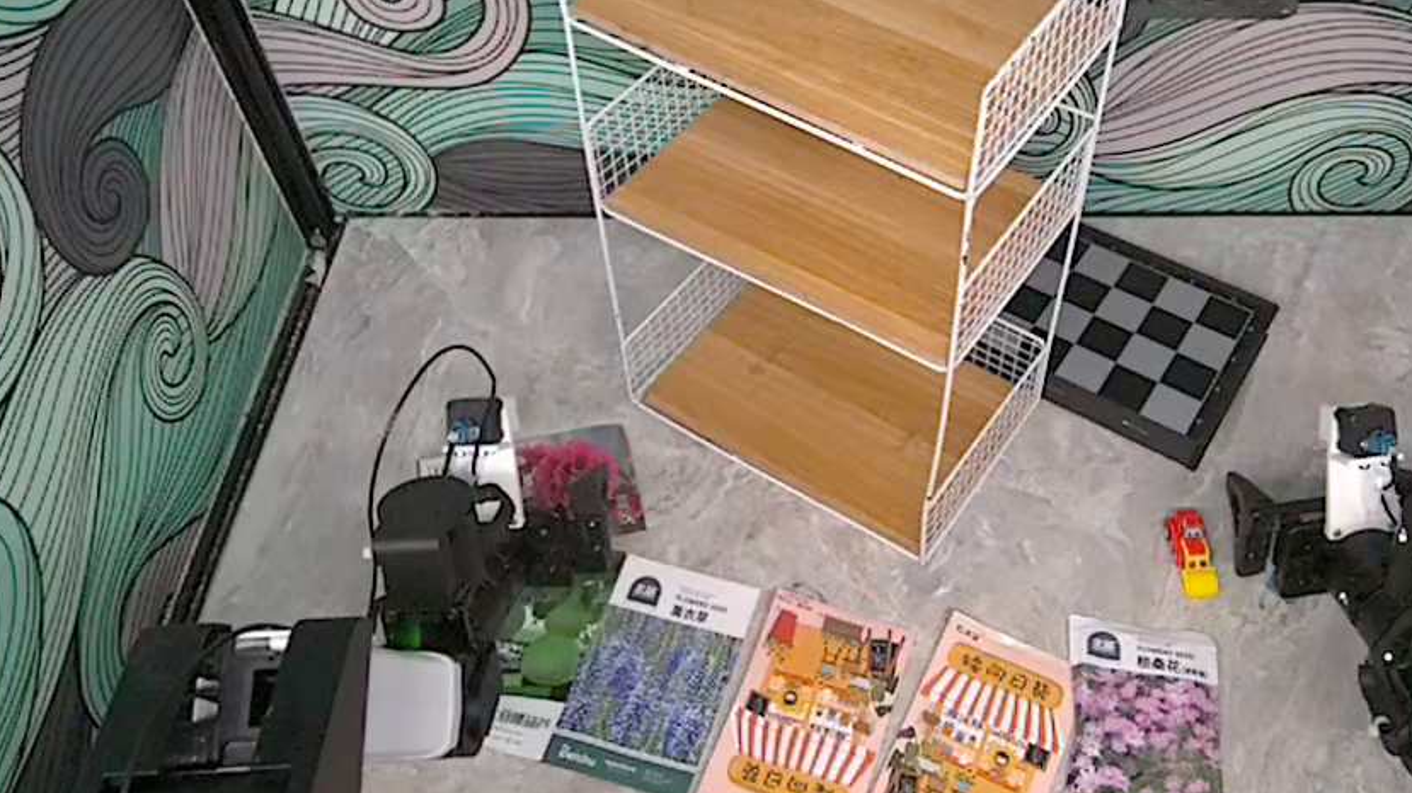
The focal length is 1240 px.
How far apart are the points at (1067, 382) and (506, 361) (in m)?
0.503
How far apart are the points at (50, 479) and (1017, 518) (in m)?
0.718
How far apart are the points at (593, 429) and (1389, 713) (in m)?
0.658
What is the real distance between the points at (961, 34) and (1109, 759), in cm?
51.5
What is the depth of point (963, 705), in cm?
91.3
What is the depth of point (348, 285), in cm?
119.6
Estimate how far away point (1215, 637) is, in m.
0.952
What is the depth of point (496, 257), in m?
1.213
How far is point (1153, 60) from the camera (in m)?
1.153
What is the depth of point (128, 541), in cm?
96.3
